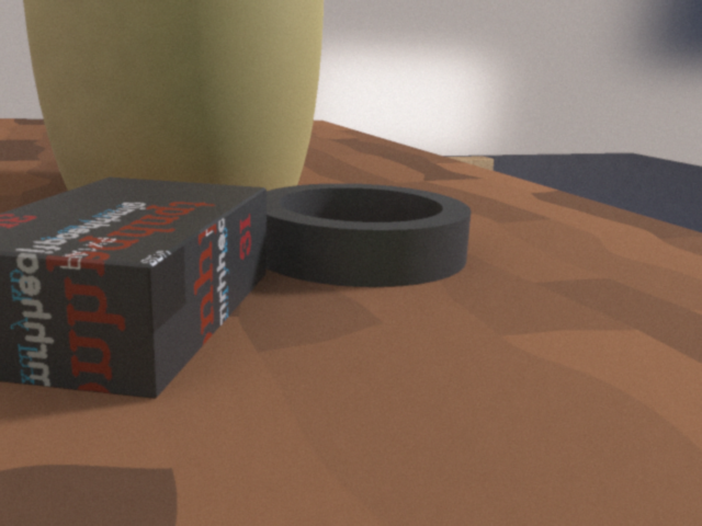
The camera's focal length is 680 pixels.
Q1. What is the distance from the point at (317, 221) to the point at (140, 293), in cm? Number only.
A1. 11.5

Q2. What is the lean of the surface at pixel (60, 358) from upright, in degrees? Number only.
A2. 0

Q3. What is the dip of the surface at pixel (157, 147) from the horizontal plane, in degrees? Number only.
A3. 81

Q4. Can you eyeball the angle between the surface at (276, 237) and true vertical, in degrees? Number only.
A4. 0

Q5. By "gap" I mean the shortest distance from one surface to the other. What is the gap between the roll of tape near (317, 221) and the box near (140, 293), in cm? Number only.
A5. 0.6

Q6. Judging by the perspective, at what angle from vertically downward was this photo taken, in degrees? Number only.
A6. 73

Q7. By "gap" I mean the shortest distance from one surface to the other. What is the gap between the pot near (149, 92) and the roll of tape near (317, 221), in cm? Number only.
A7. 3.7

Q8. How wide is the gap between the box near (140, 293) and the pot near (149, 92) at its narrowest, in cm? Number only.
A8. 7.3

